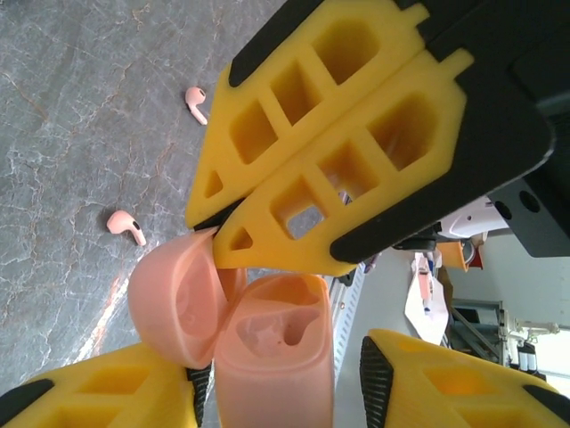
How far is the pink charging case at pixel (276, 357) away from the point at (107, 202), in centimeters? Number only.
21.3
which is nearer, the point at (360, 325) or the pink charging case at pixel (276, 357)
pink charging case at pixel (276, 357)
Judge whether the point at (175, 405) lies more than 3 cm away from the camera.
Yes
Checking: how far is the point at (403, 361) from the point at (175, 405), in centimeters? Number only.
4.5
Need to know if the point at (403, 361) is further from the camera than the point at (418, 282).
No
